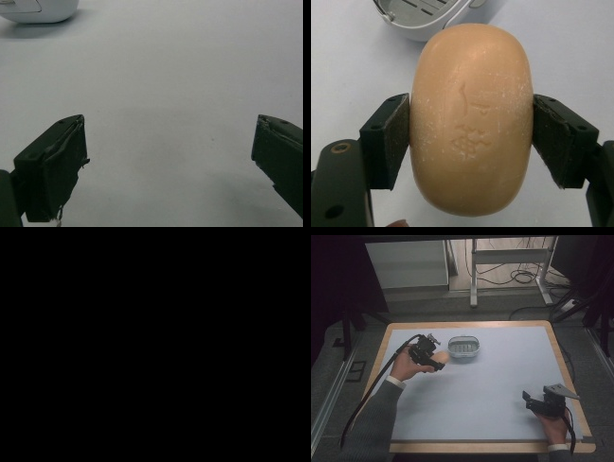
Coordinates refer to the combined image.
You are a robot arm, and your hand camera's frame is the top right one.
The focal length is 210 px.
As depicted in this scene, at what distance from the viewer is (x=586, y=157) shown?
76mm

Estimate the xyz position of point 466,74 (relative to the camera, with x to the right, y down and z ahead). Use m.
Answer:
(0.002, -0.016, 0.083)

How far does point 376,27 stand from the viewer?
0.227 meters

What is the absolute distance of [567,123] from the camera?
78 mm

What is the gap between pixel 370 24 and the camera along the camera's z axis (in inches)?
8.97

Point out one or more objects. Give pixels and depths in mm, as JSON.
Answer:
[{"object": "tan soap bar", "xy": [471, 117], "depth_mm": 82}]

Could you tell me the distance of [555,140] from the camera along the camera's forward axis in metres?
0.083

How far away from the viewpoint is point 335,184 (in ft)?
0.181

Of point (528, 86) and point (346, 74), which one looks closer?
point (528, 86)

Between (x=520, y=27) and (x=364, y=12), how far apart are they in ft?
0.581

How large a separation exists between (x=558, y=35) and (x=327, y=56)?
0.253 m

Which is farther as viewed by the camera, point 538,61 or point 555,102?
point 538,61

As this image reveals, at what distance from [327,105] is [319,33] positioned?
8.7 cm

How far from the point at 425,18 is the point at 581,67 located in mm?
164

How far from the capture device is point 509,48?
0.092 metres

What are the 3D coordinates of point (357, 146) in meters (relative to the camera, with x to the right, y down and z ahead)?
(-0.037, 0.012, 0.072)

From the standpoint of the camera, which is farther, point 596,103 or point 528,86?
point 596,103

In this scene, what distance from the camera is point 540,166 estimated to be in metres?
0.198
